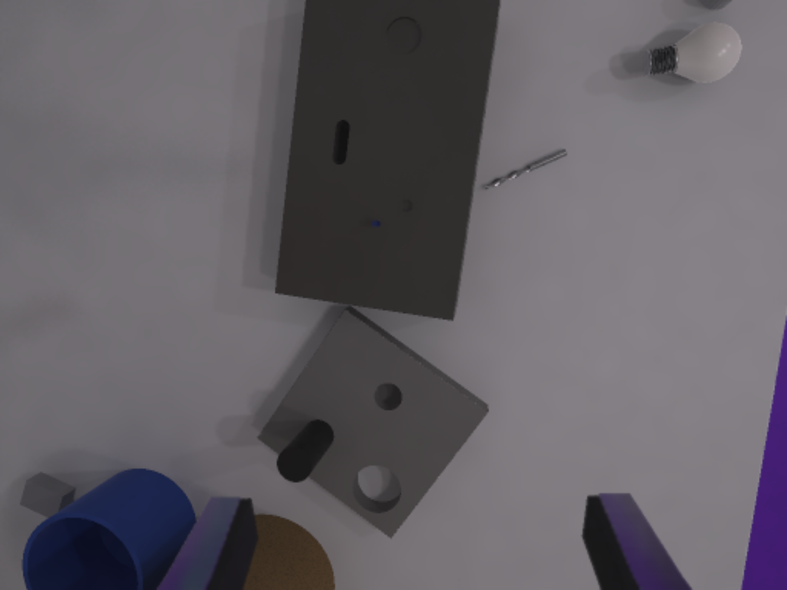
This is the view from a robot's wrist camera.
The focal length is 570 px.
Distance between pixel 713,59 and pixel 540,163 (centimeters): 12
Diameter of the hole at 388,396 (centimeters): 2
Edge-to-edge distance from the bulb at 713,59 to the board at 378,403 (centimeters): 25
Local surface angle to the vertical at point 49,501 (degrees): 89
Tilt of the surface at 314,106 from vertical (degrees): 90
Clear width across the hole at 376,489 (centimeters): 4
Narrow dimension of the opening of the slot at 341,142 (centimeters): 1
